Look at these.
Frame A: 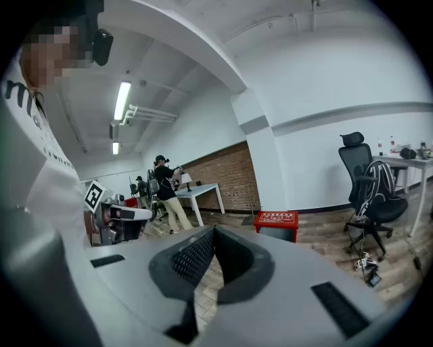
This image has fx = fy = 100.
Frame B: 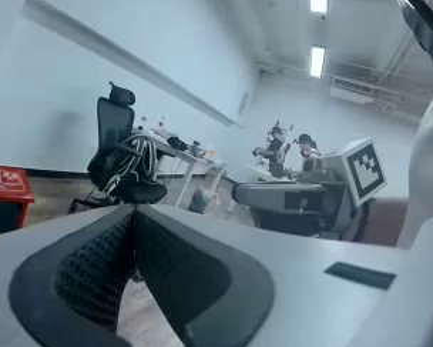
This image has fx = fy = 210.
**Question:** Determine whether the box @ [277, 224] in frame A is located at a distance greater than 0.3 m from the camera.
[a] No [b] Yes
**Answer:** b

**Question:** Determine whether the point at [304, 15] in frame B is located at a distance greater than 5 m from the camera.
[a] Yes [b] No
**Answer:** b

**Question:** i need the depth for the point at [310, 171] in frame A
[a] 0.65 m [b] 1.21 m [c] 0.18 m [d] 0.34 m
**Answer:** b

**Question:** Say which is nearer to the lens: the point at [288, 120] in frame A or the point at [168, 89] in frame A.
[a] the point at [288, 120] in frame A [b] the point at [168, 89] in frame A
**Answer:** a

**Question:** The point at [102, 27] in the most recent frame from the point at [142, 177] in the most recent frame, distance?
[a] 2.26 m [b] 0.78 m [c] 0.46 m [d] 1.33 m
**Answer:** d

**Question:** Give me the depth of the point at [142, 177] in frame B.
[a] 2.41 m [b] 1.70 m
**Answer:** b

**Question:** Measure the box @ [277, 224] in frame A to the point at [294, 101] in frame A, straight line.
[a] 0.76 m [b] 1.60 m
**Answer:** b

